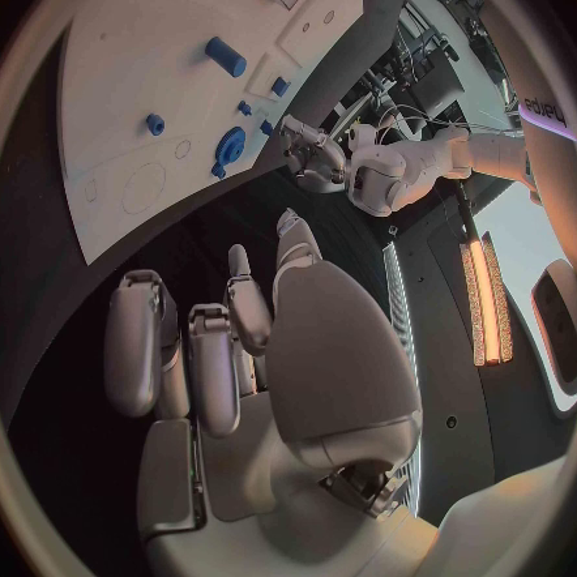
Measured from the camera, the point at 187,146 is 175 mm away.
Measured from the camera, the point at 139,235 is 217 mm away.
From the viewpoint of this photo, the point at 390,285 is 2077 mm away.
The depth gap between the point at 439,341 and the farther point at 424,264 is 587 mm.
